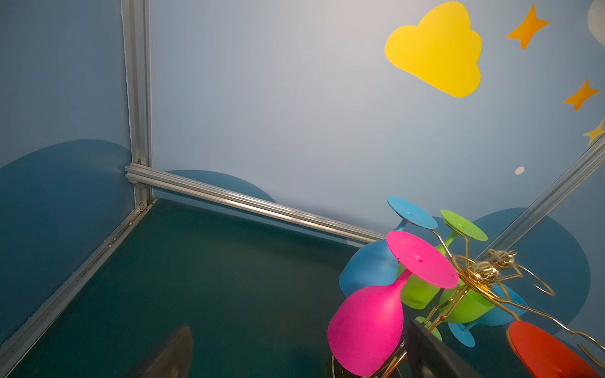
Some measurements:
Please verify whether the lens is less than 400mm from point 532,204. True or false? False
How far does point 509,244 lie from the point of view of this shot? Looks like 759mm.
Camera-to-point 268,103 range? 506mm from the camera.
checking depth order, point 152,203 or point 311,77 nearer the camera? Point 311,77.
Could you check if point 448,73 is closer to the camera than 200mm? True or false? False
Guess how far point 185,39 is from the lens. Somewhere near 438mm.
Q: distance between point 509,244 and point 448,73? Looks like 636mm.
